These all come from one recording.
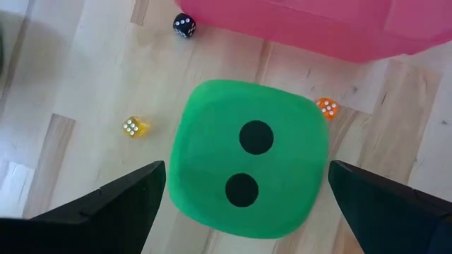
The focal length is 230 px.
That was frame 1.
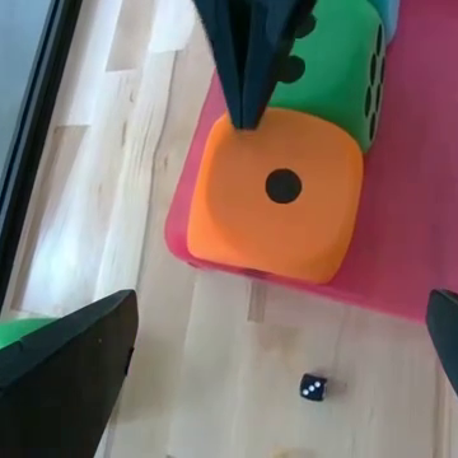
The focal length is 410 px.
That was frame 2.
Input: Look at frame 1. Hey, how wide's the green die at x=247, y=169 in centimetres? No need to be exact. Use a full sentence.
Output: A gripper closing on the green die at x=247, y=169 needs an opening of about 7 centimeters.
